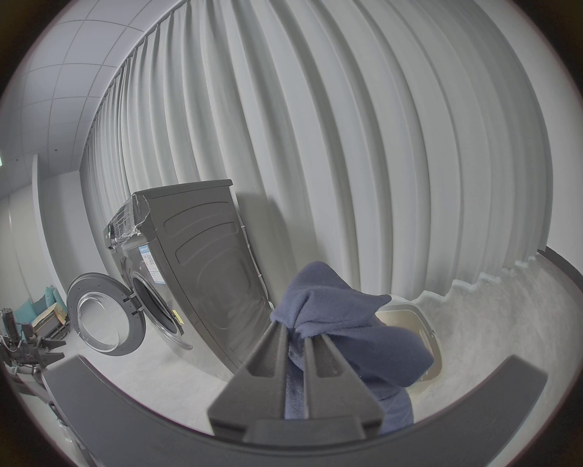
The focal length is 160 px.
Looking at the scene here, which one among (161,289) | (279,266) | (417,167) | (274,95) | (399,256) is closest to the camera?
(161,289)

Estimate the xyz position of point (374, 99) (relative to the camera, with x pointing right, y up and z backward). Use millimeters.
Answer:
(364, 592, -517)

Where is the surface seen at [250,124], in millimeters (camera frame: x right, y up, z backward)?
(-213, 551, -688)

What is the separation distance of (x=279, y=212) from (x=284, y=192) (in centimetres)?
10.5

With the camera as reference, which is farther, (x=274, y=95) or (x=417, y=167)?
(x=274, y=95)

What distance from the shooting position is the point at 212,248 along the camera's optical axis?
0.493 m

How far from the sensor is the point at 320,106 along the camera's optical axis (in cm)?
54.6

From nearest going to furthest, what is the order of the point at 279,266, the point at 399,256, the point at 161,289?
the point at 161,289, the point at 399,256, the point at 279,266

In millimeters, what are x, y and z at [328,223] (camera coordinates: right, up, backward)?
(172, 43, -739)

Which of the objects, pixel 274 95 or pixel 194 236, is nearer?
pixel 194 236

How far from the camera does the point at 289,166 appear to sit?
703mm

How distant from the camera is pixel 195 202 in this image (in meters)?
0.447

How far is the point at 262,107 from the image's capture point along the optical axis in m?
0.592

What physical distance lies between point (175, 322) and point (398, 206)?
102.4cm

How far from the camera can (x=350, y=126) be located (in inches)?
22.28

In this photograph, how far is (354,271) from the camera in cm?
78.0

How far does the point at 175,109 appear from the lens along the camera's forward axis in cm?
70.6

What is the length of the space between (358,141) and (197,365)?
128.4cm

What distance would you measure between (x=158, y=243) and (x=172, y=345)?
66.8 centimetres

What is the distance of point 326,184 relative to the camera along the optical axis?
656mm

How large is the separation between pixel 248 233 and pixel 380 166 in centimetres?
69.3

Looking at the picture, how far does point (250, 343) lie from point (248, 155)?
0.872 metres
